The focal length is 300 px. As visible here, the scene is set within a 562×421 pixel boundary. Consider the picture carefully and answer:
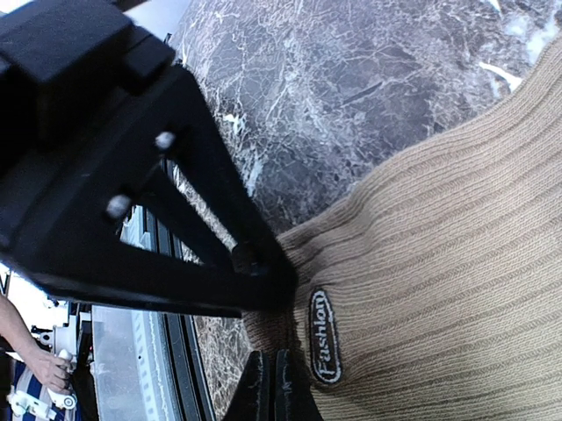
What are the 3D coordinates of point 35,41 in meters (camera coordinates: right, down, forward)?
(-0.042, -0.030, 0.036)

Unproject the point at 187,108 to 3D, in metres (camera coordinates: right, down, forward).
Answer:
(-0.025, -0.030, 0.081)

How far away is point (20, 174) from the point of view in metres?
0.048

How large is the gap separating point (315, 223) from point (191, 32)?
32.3cm

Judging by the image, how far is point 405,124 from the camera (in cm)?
8.1

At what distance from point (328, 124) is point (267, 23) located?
10.4 cm

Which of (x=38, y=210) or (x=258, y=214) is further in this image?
(x=258, y=214)

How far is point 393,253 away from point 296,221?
44 mm

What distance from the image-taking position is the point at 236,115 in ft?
0.545

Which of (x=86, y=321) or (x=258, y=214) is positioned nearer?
(x=258, y=214)

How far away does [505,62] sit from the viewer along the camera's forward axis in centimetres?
5.7

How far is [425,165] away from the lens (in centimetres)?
7.2

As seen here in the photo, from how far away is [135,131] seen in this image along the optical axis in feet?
0.219

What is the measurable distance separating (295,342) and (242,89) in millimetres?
139

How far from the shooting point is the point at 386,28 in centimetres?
9.1

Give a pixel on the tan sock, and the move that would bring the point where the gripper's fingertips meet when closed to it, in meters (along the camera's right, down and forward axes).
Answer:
(456, 218), offset (0.044, -0.050, -0.030)

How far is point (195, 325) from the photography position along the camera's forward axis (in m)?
0.161

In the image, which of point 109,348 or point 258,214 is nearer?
point 258,214
